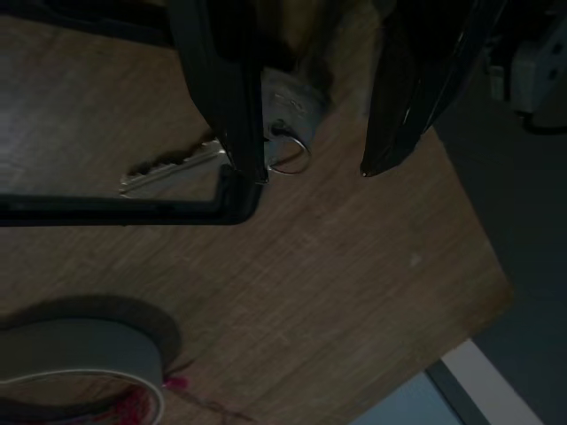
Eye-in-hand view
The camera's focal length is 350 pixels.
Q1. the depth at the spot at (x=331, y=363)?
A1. About 26.2 centimeters.

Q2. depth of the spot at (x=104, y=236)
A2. 12.9 centimeters or so.

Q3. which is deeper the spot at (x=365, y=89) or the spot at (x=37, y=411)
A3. The spot at (x=37, y=411), I'd say.

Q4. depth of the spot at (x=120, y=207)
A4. Roughly 12.4 centimeters.

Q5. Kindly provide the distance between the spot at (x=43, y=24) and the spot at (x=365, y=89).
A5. Somewhere around 10.2 centimeters.

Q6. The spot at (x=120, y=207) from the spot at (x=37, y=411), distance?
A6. Just about 12.8 centimeters.

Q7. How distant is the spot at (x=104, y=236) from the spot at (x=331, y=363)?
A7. Somewhere around 19.7 centimeters.

